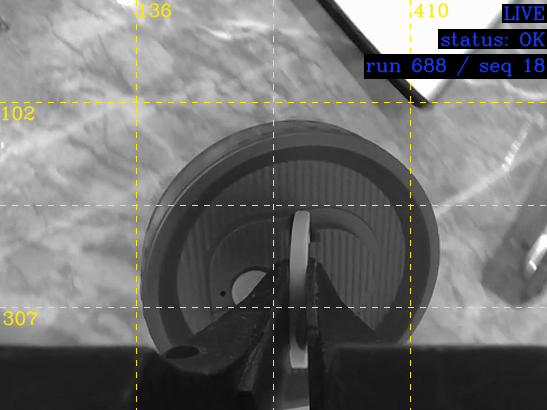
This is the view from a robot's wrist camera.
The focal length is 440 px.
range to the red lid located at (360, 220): 16 cm
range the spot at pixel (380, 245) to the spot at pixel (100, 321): 11 cm
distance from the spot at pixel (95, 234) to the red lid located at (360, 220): 10 cm
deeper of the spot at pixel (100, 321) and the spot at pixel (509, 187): the spot at pixel (509, 187)
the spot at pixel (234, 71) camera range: 16 cm
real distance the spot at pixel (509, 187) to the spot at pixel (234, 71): 15 cm
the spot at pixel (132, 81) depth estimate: 16 cm
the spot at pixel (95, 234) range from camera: 17 cm
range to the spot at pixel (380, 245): 17 cm
